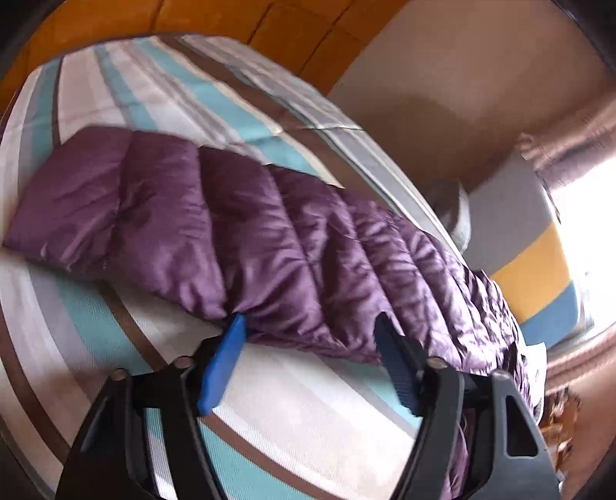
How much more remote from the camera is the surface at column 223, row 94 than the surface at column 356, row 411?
~10.8 centimeters

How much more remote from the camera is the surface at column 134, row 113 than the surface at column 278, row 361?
~3.4 centimeters

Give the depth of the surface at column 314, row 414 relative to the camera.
~11.4 centimeters

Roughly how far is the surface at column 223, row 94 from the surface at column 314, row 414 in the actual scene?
~33.8 centimeters

